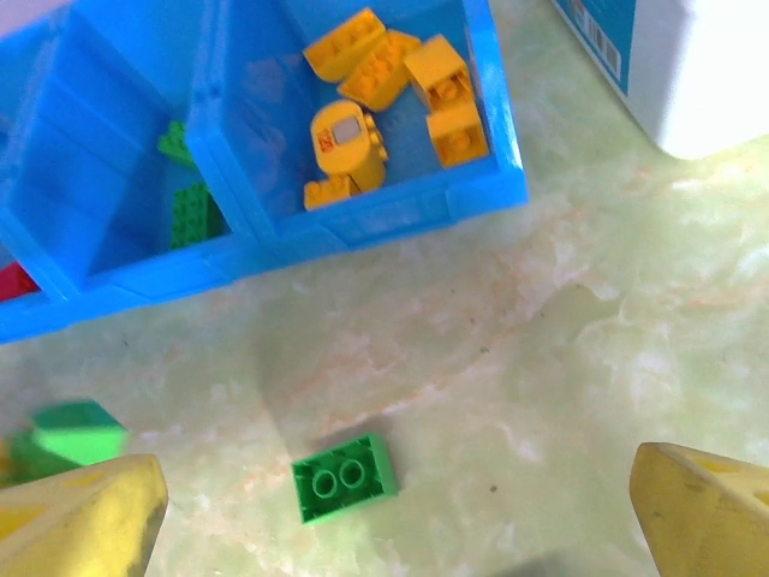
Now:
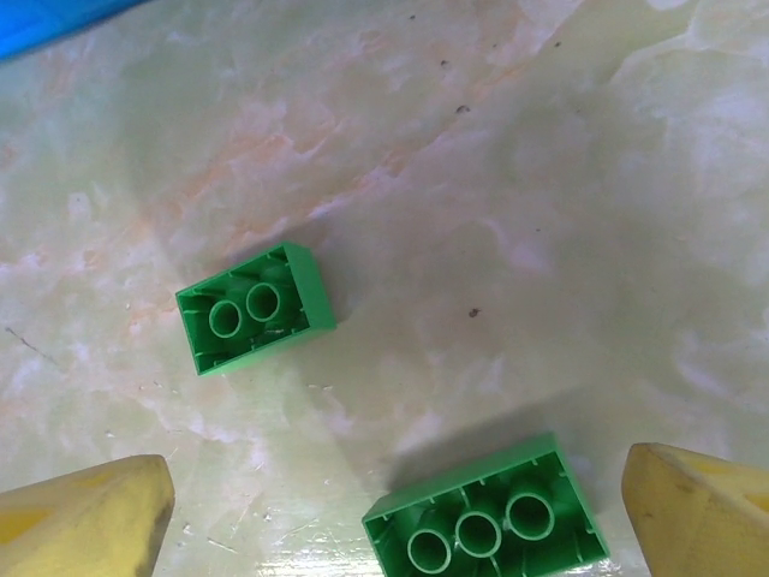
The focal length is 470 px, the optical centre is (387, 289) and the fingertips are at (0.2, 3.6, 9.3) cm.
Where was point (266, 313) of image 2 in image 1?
[352, 481]
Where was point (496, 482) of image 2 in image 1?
out of view
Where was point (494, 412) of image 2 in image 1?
[509, 565]
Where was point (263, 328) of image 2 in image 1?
[347, 492]
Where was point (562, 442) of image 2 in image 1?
out of view
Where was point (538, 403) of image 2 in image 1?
[540, 558]
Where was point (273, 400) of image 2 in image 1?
[348, 549]
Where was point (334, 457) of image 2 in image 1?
out of view
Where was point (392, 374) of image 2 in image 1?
[436, 532]
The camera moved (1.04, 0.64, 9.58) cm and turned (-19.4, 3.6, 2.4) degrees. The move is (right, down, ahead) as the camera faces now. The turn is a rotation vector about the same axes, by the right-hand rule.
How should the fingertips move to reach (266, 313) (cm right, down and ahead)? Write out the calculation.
In image 1: (352, 481)
Lens distortion: small
Without the rotation = (352, 481) rotated by (19.4, -3.6, -2.4) degrees = (330, 315)
Shift in x = 330 - 266 = 64 px
Pixels from centre = 330 - 387 = -57 px
Depth = (focal length * move right - pixels from centre * move ahead) / shift = (470 * 1.04 - (-57) * 9.58) / 64 = (488.8 - (-546.06)) / 64 = 1034.86 / 64 = 16.2 cm
Right of the camera = (x - centre x) * depth / focal length = (266 - 387) * 16.2 / 470 = -4.2 cm
Down from the camera = (y - centre y) * depth / focal length = (313 - 289) * 16.2 / 470 = 0.8 cm
From the fingertips = (right, down, depth) - fingertips = (-4.2, 0.8, 16.2) - (0.2, 3.6, 9.3) = (-4.4, -2.8, 6.9) cm
Between the fingers? no
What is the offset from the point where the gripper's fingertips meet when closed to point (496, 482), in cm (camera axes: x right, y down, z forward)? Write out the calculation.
In image 1: out of view, so can't triangulate
Estimated depth: about 14.2 cm
Right of the camera = (x - centre x) * depth / focal length = (496 - 387) * 14.2 / 470 = 3.3 cm
Down from the camera = (y - centre y) * depth / focal length = (482 - 289) * 14.2 / 470 = 5.8 cm
From the fingertips = (right, down, depth) - fingertips = (3.3, 5.8, 14.2) - (0.2, 3.6, 9.3) = (3.1, 2.2, 4.9) cm
Between the fingers? no
